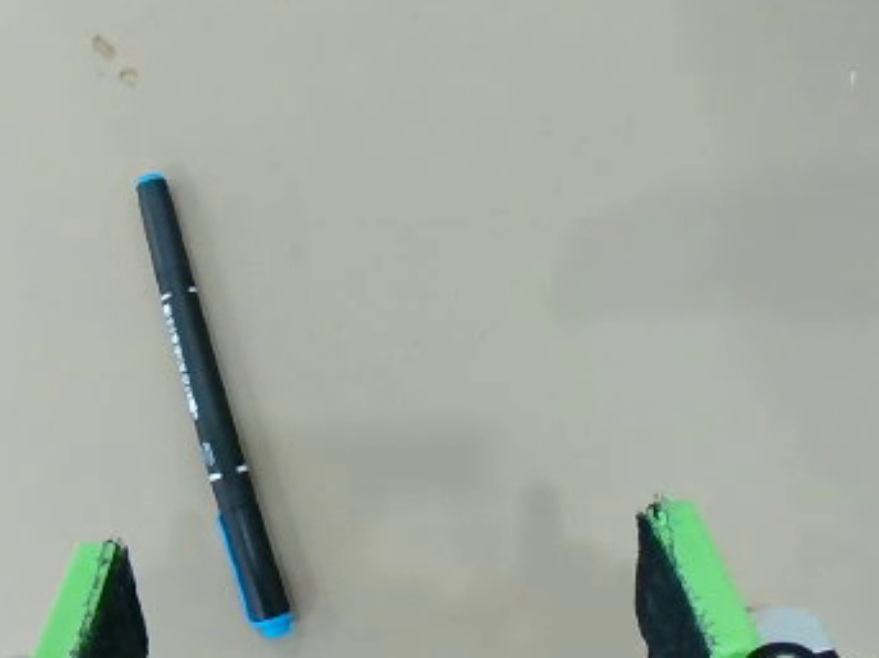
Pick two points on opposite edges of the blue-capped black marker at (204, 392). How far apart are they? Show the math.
Actual size: about 13.0 cm
Opposite edges: (142, 178), (275, 635)
Size in pixels = sqrt((275 - 142)^2 + (635 - 178)^2) = 476 px
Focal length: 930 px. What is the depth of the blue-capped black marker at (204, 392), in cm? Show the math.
Distance = focal length * actual size / size in pixels = 930 * 13.0 / 476 = 25.4 cm
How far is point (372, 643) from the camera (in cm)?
23.8
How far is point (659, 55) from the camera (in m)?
0.243
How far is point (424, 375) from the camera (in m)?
0.244
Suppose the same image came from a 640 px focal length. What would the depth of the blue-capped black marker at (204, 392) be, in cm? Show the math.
Distance = focal length * actual size / size in pixels = 640 * 13.0 / 476 = 17.5 cm
